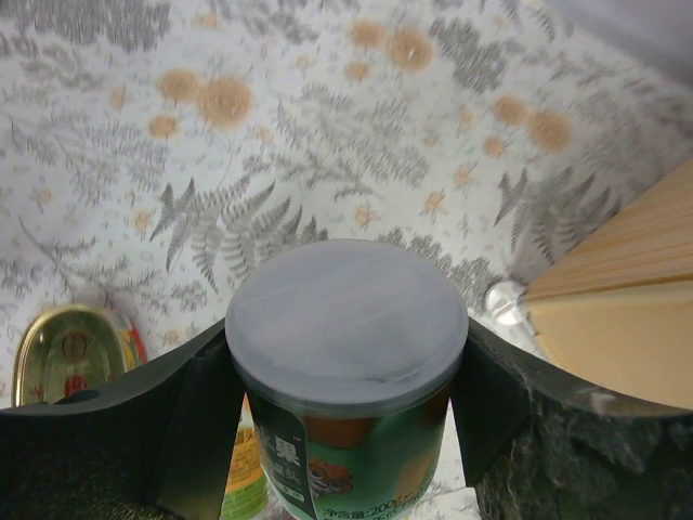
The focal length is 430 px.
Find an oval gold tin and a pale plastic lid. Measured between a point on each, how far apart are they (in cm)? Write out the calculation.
Oval gold tin: at (76, 347), depth ≈ 28.0 cm
Pale plastic lid: at (348, 329), depth ≈ 10.6 cm
Offset across the image ≈ 18.7 cm
Depth offset = 28.0 - 10.6 = 17.4 cm
Distance = √(offset across the image² + depth offset²) = √(18.7² + 17.4²) = 25.5 cm
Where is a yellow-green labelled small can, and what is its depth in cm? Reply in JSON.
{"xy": [246, 484], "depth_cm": 25.8}
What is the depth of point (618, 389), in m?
0.279
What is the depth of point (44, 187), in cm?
33.2
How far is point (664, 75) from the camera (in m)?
0.406
